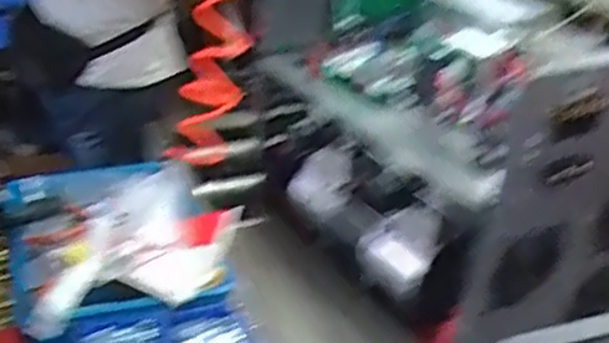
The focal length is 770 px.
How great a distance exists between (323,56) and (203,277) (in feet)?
1.254

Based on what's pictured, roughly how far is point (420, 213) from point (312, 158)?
0.807 ft

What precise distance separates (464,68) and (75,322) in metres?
0.572

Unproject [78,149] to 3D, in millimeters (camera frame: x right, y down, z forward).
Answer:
(-496, -49, 1661)

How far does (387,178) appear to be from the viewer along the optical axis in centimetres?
104.2

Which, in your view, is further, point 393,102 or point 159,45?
point 159,45

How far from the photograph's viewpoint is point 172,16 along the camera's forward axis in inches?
65.84

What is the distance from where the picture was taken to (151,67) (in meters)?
1.632

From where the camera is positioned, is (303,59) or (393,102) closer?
(393,102)

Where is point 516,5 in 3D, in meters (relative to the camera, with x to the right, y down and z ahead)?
(0.283, -0.222, 1.089)

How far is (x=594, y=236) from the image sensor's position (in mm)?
990

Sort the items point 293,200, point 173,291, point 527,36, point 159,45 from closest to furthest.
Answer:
point 173,291
point 527,36
point 293,200
point 159,45

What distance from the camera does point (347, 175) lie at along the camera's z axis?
1.169m

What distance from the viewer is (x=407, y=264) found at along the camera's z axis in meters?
1.045

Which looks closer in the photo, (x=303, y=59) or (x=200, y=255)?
(x=200, y=255)

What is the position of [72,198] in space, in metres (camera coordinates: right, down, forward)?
(-0.372, 0.042, 1.208)

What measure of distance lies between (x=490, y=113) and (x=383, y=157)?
0.573ft

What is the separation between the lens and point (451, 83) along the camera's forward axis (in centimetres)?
94.8

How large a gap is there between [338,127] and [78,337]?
49.7 cm

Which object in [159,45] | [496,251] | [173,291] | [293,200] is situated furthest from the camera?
[159,45]

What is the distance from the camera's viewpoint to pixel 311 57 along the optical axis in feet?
3.955

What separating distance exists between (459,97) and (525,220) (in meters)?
0.164

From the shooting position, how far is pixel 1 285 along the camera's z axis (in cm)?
102.6
